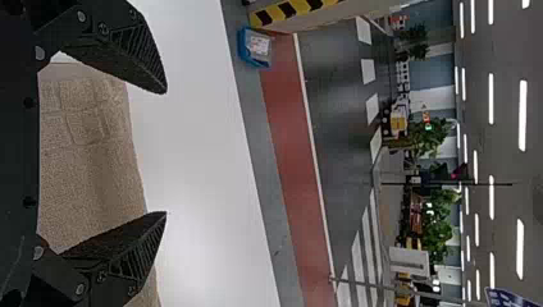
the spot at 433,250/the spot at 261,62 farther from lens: the spot at 433,250
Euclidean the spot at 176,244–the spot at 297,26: 2.45 meters
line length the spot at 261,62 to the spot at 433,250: 9.74 meters
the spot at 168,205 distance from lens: 0.34 meters
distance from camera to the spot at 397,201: 10.19 meters
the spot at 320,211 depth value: 3.24 meters
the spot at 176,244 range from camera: 0.35 meters
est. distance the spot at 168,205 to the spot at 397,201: 11.08 meters
